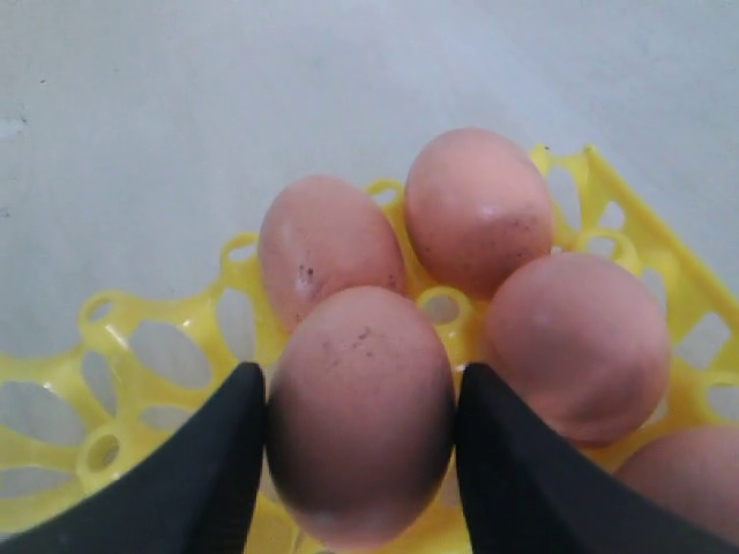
**Question:** Give me the range from the camera to the brown egg at (359, 416).
**Answer:** Looks like 96 mm.

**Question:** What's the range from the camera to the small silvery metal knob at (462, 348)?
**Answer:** I can't answer that: there isn't a small silvery metal knob in the photo.

